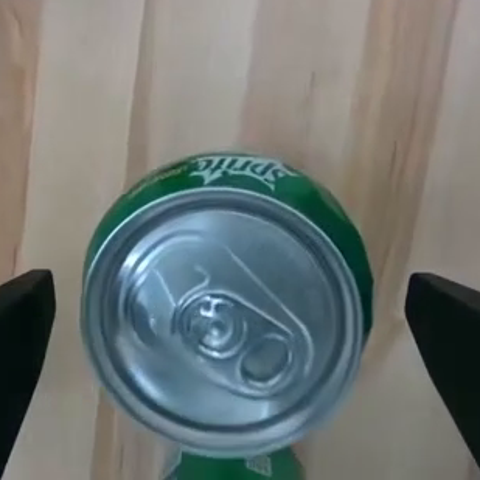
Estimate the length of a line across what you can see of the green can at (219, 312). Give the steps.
True size ≈ 6.0 cm
Endpoints: (154, 431), (298, 171)
Apparent size = sqrt((298 - 154)^2 + (431 - 171)^2) = 297 px
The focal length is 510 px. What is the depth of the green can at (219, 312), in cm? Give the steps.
Depth = focal length * true size / apparent size = 510 * 6.0 / 297 = 10.3 cm
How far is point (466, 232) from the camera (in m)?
0.206
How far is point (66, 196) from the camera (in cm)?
22.3
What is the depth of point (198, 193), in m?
0.095
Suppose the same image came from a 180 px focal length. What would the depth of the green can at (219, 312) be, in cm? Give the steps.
Depth = focal length * true size / apparent size = 180 * 6.0 / 297 = 3.6 cm
